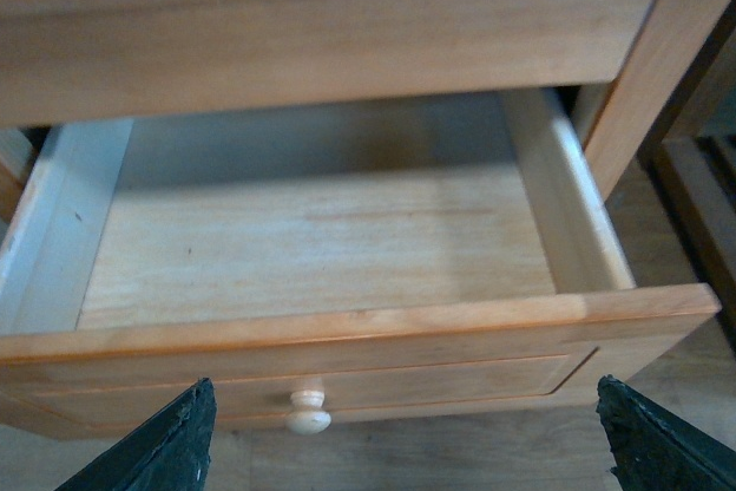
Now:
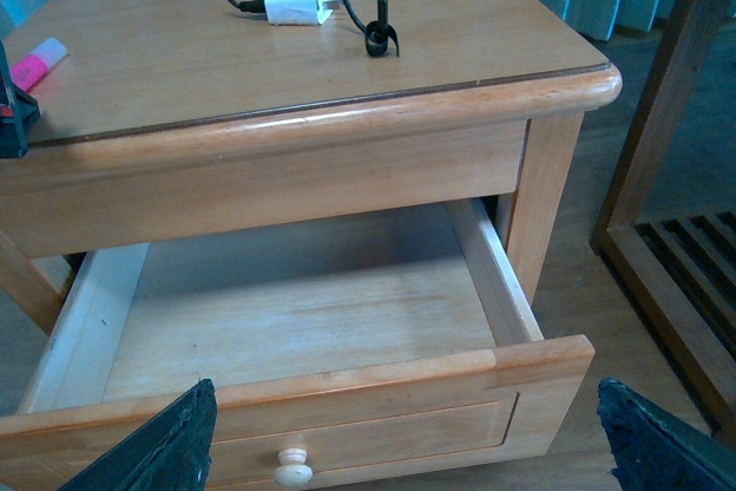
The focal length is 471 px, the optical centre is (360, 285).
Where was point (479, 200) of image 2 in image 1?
[557, 89]
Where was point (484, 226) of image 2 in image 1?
[559, 125]
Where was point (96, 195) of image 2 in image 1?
[47, 43]
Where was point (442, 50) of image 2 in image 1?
out of view
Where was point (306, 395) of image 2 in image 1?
[333, 339]
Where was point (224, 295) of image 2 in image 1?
[225, 191]
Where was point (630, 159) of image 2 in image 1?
[716, 54]
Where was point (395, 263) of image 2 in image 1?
[433, 165]
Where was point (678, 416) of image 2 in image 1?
[709, 352]
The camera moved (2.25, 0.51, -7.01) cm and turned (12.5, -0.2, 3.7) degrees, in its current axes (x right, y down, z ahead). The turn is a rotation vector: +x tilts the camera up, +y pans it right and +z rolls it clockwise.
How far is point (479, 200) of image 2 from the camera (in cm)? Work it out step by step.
Match in image 1: (557, 89)
Lens distortion: small
Without the rotation = (557, 89) rotated by (-12.5, 0.2, -3.7) degrees = (537, 190)
Disparity in x = 537 − 479 = 58 px
Pixels from centre = 537 − 360 = 177 px
Depth = (focal length × move right − pixels from centre × move ahead) ÷ disparity = (471 × 2.25 − 177 × (-7.01)) ÷ 58 = (1059.75 − (-1240.77)) ÷ 58 = 2300.52 ÷ 58 = 39.7 cm
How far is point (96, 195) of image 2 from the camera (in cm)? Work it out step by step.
Match in image 1: (47, 43)
Lens distortion: small
Without the rotation = (47, 43) rotated by (-12.5, 0.2, -3.7) degrees = (63, 180)
Disparity in x = 63 − 96 = -33 px
Pixels from centre = 63 − 360 = -297 px
Depth = (focal length × move right − pixels from centre × move ahead) ÷ disparity = (471 × 2.25 − (-297) × (-7.01)) ÷ (-33) = (1059.75 − 2081.97) ÷ (-33) = -1022.22 ÷ (-33) = 31.0 cm
